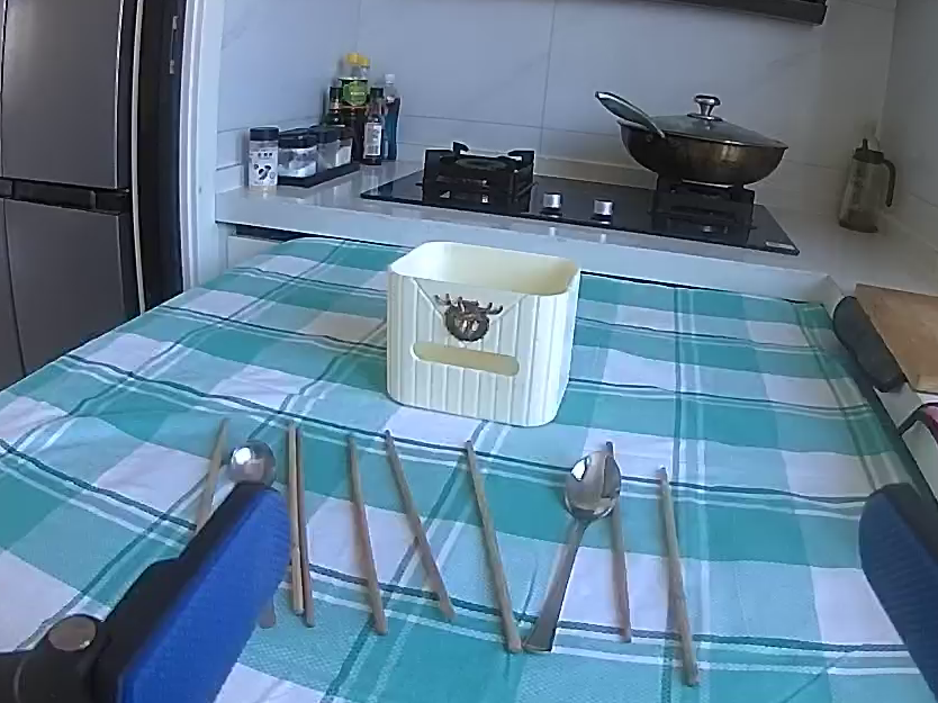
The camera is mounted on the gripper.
How wide is the cream utensil holder, so I know how far to open the claw?
(a) 0.016 m
(b) 0.162 m
(c) 0.075 m
(d) 0.035 m
Answer:
b
Let me check the distance from the black hob near (505, 185) to the wooden chopstick near (405, 494).
(a) 0.425 m
(b) 0.104 m
(c) 0.858 m
(d) 0.210 m
Answer:
c
Compute the depth of the black hob in camera coordinates.
(a) 3.550 m
(b) 1.270 m
(c) 2.124 m
(d) 0.760 m
Answer:
b
